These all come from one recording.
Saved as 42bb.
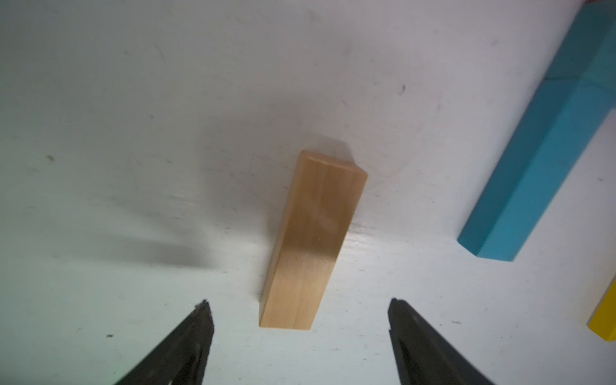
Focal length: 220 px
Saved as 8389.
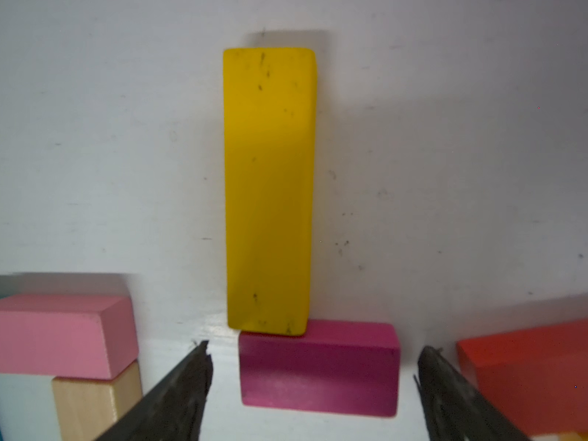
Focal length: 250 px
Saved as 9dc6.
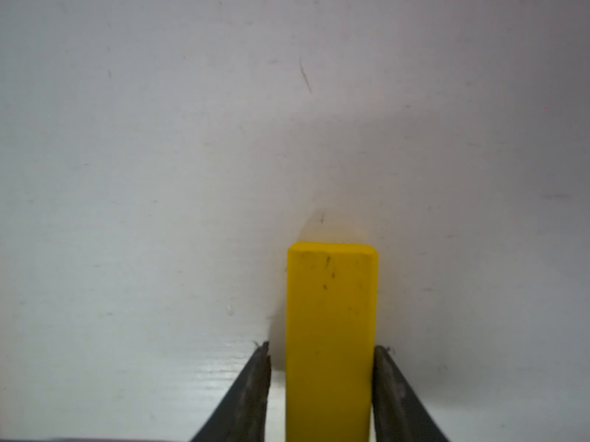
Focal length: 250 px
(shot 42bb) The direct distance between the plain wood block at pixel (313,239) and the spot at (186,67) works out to 0.083 m.
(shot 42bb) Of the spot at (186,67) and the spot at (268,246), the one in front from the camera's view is the spot at (186,67).
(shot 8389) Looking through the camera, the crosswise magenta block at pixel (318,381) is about 0.095 m away.
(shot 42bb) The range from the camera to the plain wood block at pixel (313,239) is 0.101 m.
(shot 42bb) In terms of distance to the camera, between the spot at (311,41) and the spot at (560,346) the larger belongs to the spot at (560,346).
